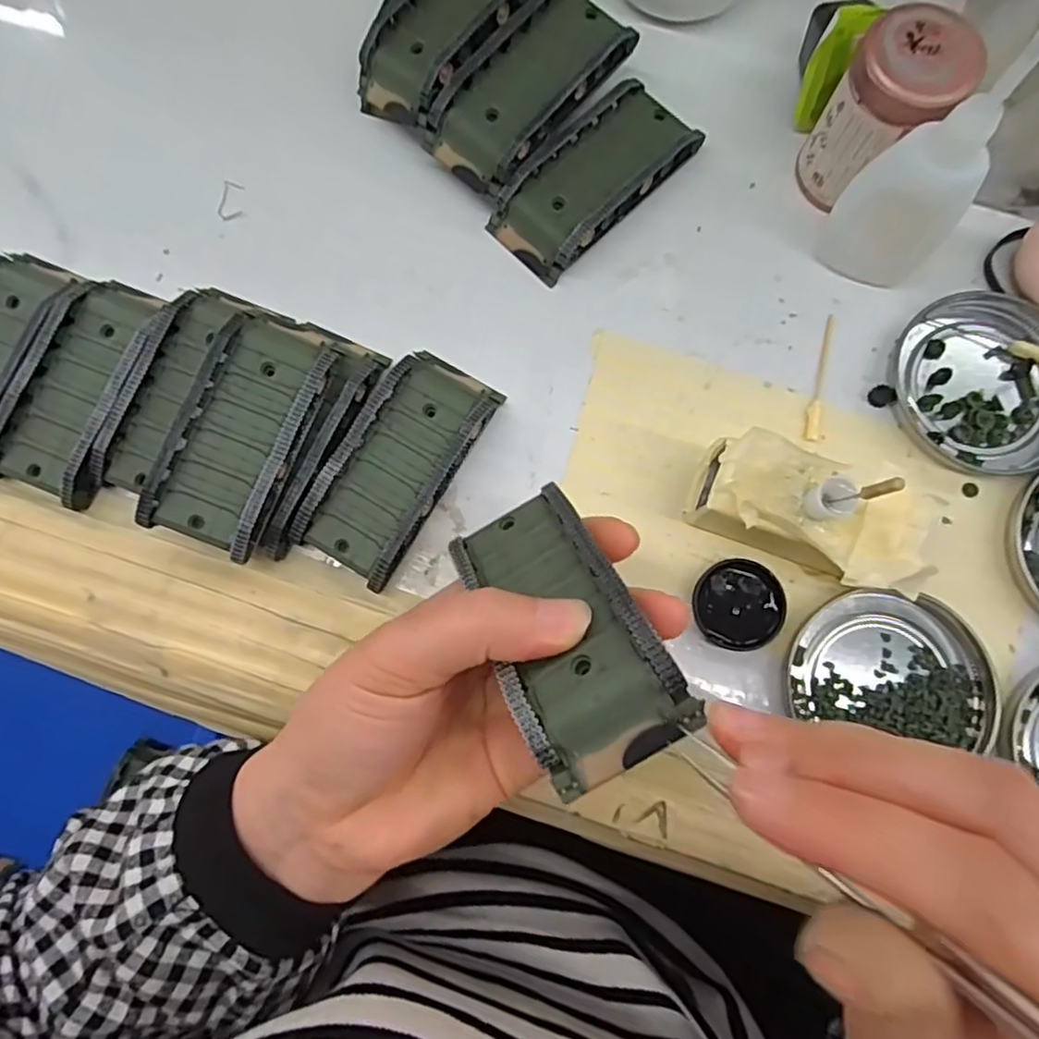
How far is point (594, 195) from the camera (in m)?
0.28
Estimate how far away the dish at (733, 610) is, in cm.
26.5
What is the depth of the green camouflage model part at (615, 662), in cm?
19.5
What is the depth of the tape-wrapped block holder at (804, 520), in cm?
25.3
